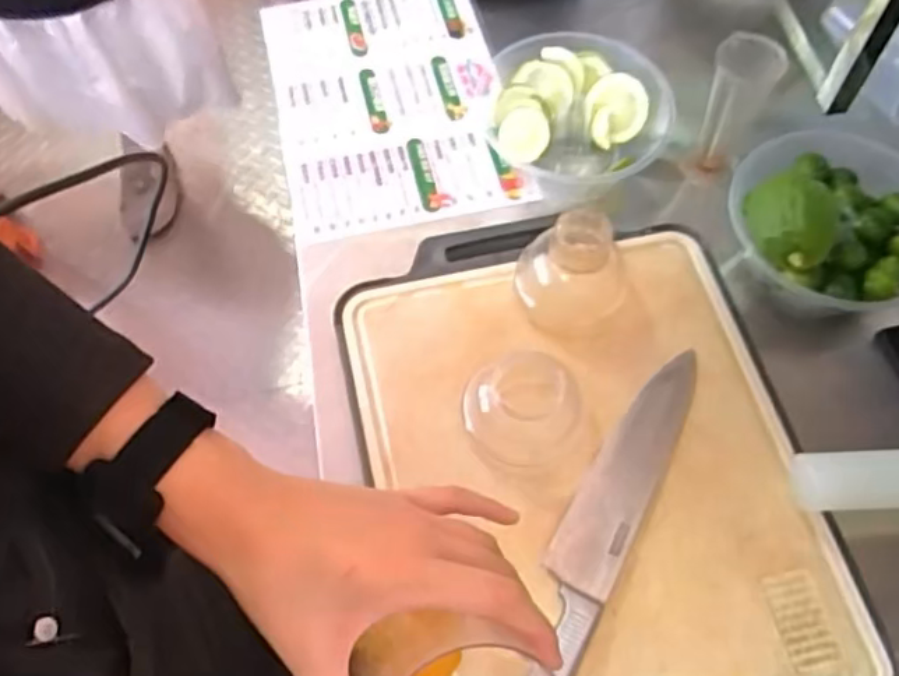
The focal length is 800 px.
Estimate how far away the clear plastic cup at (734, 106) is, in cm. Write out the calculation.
Opposite edges: (766, 36), (684, 174)
Real size ≈ 13.2 cm
Size in pixels = √((766 − 684)² + (174 − 36)²) = 161 px
Distance = focal length × real size / size in pixels = 800 × 13.2 / 161 = 65.6 cm
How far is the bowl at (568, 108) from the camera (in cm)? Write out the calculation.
Opposite edges: (483, 118), (675, 118)
Real size ≈ 16.4 cm
Size in pixels = 675 − 483 = 192 px
Distance = focal length × real size / size in pixels = 800 × 16.4 / 192 = 68.3 cm
